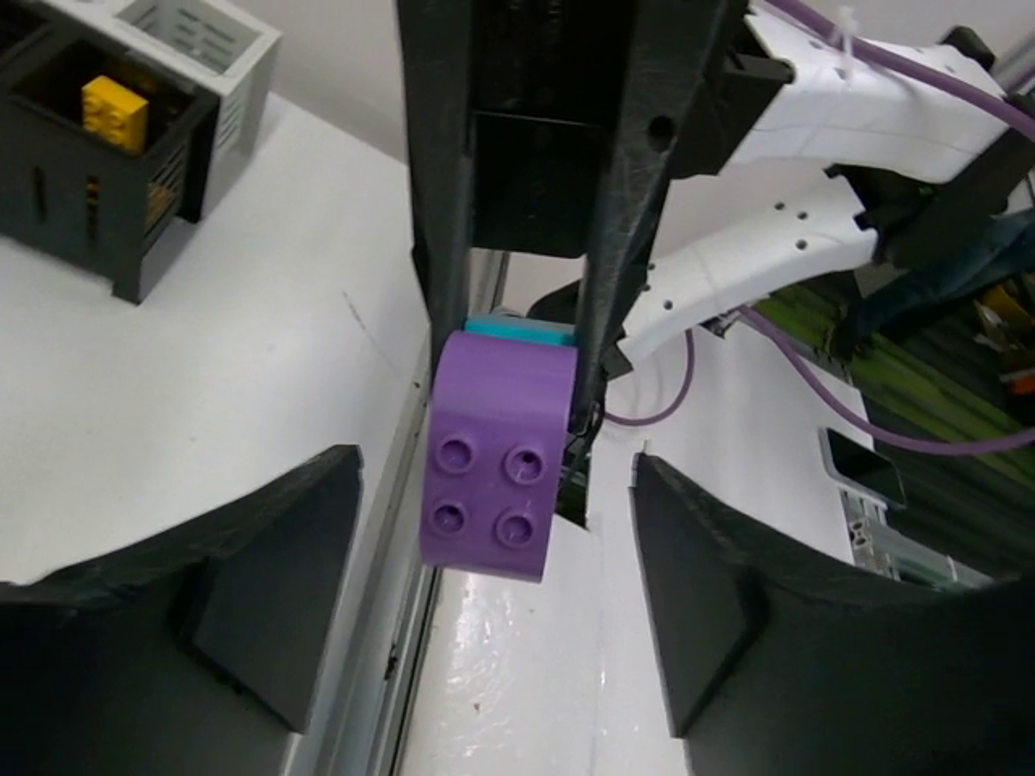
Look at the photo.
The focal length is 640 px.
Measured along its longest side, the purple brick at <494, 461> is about 7.2 centimetres.
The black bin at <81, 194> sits 39.5 centimetres from the camera.
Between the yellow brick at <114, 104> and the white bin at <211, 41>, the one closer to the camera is the yellow brick.
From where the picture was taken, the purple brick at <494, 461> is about 14.8 centimetres away.
